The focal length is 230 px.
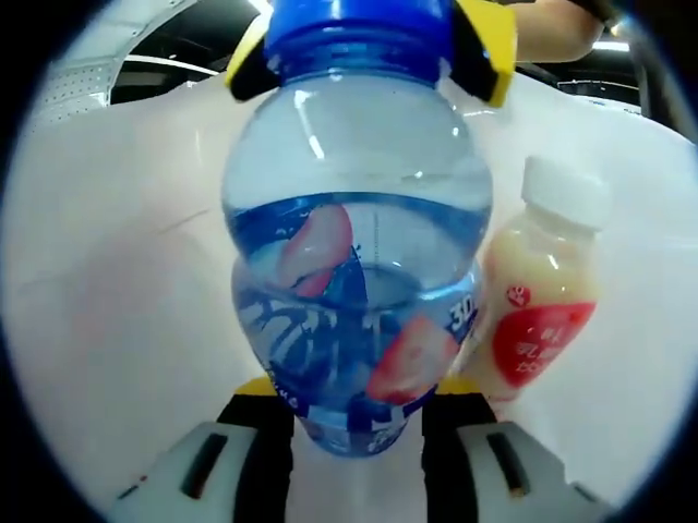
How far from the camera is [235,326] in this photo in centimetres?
13.0

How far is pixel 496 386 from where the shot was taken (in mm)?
92

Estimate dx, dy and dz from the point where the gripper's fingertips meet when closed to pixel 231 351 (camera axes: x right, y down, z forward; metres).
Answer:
(-0.079, 0.006, 0.003)

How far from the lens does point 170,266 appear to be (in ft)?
0.29

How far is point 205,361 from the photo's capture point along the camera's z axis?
0.10 metres

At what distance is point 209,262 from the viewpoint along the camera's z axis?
0.11 meters

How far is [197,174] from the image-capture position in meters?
0.09

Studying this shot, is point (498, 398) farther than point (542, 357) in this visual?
Yes

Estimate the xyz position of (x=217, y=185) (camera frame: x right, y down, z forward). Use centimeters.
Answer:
(-7.2, -4.1, 9.9)

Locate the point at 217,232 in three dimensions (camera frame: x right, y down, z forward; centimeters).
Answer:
(-7.5, -1.8, 10.8)

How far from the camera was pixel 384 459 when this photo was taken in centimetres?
11.2

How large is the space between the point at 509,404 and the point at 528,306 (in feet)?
0.28

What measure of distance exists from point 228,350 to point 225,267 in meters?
0.05

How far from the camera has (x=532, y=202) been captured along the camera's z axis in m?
0.06

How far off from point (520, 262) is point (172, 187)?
0.16 m

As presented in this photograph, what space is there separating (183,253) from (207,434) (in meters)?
0.09

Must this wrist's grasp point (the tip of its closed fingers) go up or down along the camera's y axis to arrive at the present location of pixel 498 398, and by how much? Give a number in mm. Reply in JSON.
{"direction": "down", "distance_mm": 25}

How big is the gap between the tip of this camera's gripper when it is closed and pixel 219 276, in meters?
0.09

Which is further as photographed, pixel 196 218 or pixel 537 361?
pixel 196 218

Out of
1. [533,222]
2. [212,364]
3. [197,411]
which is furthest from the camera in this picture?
[212,364]

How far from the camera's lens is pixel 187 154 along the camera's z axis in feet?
0.27

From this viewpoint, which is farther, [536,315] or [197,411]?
[197,411]

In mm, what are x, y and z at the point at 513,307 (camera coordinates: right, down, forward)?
(59, 16, 71)

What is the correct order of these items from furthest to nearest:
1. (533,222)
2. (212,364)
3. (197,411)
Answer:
(212,364) → (197,411) → (533,222)

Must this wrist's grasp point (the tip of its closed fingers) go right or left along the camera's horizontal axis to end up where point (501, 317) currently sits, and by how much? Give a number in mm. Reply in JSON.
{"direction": "right", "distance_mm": 61}

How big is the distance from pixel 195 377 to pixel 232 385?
0.122 ft

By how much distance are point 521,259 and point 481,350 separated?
5.3 cm
